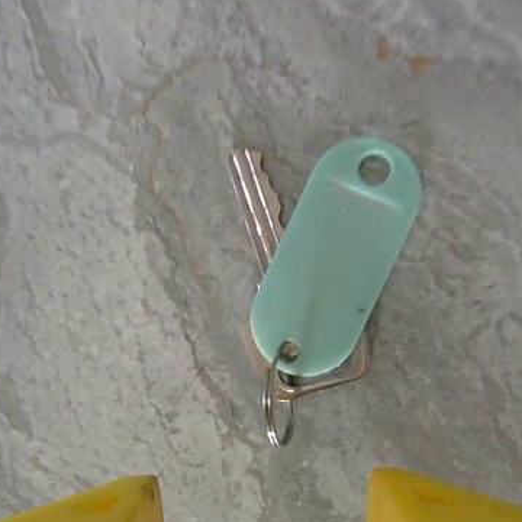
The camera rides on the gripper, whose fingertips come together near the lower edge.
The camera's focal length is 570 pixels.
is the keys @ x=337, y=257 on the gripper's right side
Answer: yep
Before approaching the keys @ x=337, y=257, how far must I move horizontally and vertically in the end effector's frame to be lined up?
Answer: right by 1.5 cm, up by 2.9 cm
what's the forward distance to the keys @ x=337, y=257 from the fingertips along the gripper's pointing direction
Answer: around 3.6 cm
